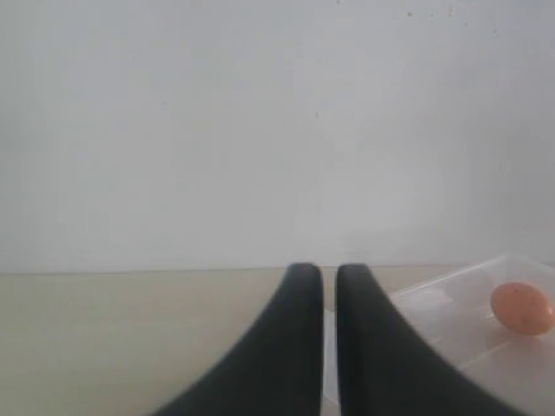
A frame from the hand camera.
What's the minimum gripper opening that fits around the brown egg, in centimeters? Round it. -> About 5 centimetres, judging by the image.
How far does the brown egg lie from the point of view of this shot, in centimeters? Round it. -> Somewhere near 54 centimetres.
